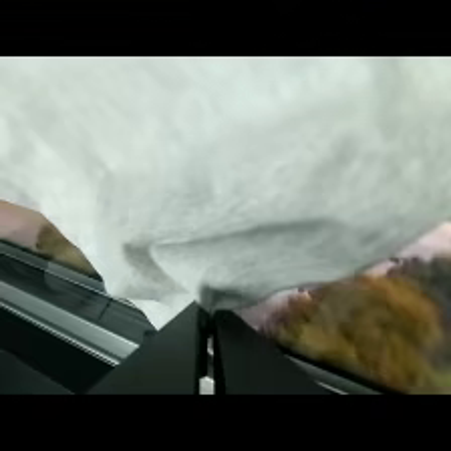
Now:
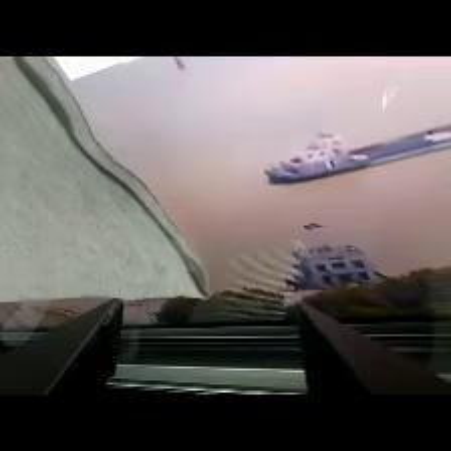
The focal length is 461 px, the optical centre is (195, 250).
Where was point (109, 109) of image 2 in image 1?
out of view
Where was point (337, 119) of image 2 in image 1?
out of view
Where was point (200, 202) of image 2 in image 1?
out of view
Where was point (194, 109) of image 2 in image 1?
out of view
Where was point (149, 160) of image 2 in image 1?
out of view
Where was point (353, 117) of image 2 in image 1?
out of view
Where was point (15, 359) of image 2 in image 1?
on the gripper
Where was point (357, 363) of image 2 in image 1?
on the gripper
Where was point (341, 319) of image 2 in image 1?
on the gripper
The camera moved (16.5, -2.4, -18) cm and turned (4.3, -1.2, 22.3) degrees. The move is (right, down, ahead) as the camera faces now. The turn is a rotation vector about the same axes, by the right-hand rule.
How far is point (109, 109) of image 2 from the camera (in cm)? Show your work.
Match in image 1: out of view, so can't triangulate
Depth by eye: about 23.3 cm
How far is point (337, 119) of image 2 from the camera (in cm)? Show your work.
Match in image 1: out of view, so can't triangulate
Depth by eye: about 20.0 cm
